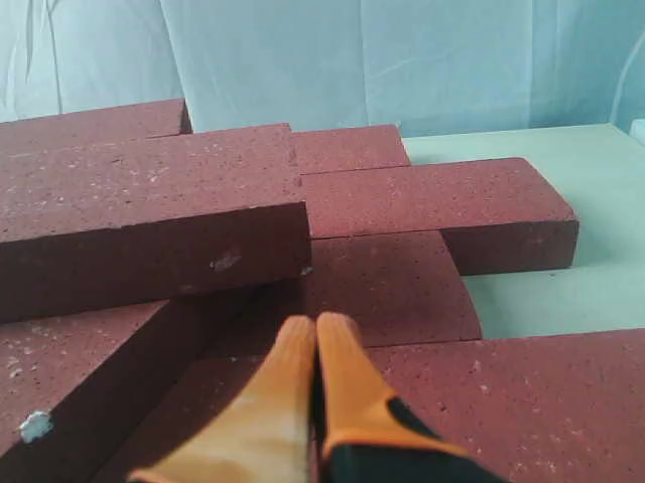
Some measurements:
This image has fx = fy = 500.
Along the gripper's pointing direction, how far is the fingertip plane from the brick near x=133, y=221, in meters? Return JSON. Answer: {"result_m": 0.132}
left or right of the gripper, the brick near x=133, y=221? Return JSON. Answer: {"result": "left"}
